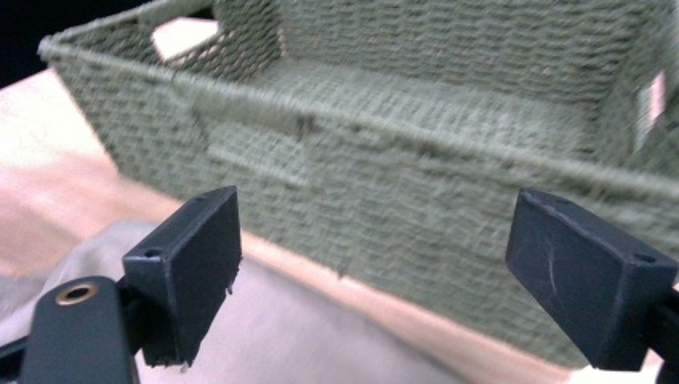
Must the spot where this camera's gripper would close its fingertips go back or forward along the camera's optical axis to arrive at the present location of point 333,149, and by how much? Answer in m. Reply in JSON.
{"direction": "forward", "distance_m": 0.045}

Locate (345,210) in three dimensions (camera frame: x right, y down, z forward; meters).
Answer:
(0.003, 0.010, 0.181)

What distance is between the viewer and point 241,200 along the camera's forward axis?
0.767ft

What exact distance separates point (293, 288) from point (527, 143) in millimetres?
230

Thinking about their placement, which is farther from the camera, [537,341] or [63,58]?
[63,58]

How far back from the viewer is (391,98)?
0.370 metres

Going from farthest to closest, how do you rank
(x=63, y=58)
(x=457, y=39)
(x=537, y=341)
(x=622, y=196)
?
(x=457, y=39)
(x=63, y=58)
(x=537, y=341)
(x=622, y=196)

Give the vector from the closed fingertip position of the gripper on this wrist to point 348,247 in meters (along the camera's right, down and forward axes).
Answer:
(-0.003, 0.026, 0.089)

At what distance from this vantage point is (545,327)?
0.534 ft

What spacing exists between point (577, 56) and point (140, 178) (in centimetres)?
39.8

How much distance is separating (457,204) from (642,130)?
0.144 metres

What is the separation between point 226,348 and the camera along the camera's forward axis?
197mm

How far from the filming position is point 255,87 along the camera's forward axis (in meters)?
0.421

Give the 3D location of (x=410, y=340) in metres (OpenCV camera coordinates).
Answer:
(0.040, 0.083, 0.194)

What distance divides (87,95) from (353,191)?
22.2 centimetres

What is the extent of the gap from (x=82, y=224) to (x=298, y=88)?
253 mm

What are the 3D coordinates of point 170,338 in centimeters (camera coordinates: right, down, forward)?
(-3.3, 2.9, 6.8)

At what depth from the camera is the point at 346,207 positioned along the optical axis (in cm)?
17.9

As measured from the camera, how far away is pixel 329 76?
422 millimetres

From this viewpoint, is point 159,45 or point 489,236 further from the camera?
point 159,45

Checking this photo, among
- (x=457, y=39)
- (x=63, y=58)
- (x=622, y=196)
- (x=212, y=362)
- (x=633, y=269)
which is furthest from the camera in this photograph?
(x=457, y=39)

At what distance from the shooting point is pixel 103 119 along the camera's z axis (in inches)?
10.48

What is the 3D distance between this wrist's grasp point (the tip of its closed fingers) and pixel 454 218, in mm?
53

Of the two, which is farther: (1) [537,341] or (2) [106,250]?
(2) [106,250]

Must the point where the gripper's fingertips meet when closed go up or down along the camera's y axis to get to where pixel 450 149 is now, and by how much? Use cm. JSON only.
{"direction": "up", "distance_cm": 2.2}

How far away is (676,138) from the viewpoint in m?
0.149

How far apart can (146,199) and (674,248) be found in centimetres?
33.1
